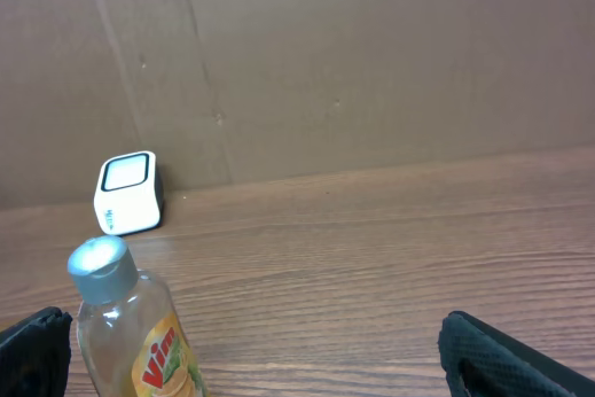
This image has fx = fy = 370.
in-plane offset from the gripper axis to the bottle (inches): left: 3 and down: 3
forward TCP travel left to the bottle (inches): 3
